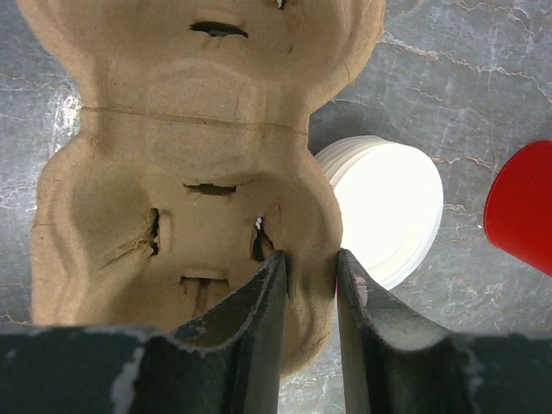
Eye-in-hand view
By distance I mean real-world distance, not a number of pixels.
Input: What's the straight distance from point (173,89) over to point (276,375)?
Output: Looks like 90 mm.
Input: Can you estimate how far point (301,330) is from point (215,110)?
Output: It comes to 84 mm.
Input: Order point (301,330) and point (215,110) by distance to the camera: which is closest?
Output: Should be point (215,110).
